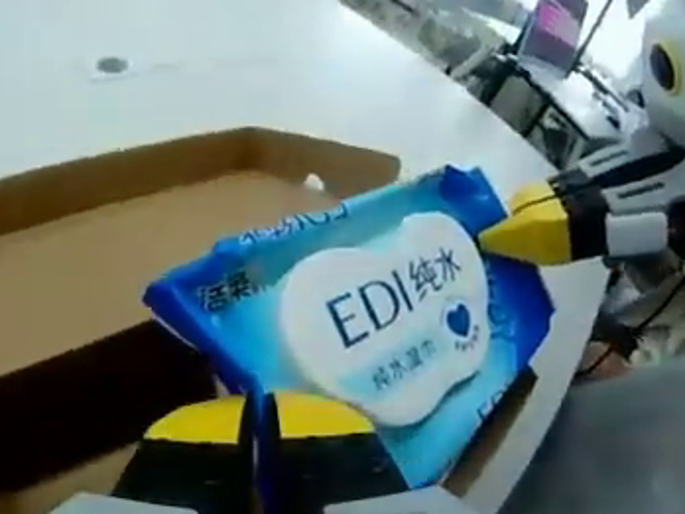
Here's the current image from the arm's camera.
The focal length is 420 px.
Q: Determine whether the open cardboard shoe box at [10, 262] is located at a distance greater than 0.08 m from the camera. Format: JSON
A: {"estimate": true}
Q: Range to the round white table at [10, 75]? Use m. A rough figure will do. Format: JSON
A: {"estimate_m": 0.33}
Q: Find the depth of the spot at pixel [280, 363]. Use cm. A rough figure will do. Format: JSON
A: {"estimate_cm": 13}
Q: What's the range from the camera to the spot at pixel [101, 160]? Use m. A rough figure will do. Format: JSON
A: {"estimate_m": 0.26}
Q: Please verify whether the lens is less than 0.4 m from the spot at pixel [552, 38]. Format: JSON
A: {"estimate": false}
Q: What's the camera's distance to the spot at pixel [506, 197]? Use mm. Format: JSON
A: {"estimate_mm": 578}
